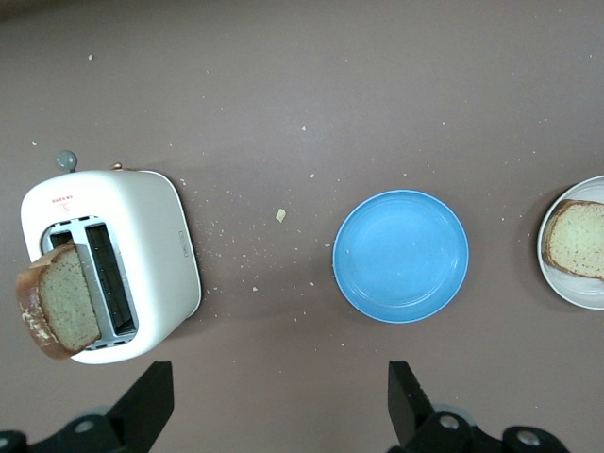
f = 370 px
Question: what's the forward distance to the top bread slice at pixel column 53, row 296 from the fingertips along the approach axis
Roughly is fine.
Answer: Around 19 cm.

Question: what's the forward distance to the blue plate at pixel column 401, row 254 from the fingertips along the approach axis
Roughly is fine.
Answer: Around 39 cm.

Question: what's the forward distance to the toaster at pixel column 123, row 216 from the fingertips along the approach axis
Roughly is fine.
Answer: Around 24 cm.

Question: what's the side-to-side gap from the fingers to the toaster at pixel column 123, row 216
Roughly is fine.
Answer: 19 cm left.

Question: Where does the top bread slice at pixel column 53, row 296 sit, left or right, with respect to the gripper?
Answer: Left.

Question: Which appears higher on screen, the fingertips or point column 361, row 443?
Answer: The fingertips.

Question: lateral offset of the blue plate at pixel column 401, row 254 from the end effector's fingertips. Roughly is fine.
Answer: 15 cm right.

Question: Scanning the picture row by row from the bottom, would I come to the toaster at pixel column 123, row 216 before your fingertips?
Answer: No.

